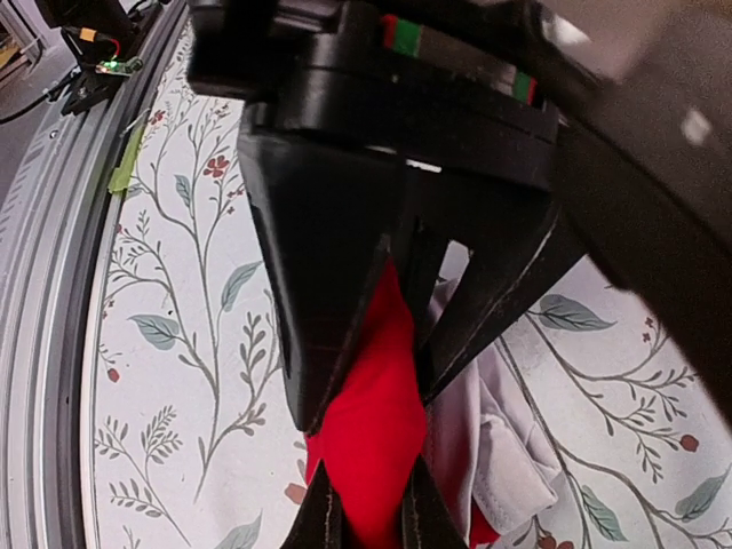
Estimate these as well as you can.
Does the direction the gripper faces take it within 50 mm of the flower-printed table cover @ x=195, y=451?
no

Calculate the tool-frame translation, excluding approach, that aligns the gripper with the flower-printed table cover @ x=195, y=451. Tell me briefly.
Shift 69 mm left and 33 mm down.

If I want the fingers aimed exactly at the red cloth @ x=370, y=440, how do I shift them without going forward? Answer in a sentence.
Pointing the fingers straight at the red cloth @ x=370, y=440 calls for a shift of 1 mm left and 24 mm up.

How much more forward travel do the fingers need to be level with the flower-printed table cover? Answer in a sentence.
Along the tool axis, the flower-printed table cover sits beyond the tool tip by 28 mm.

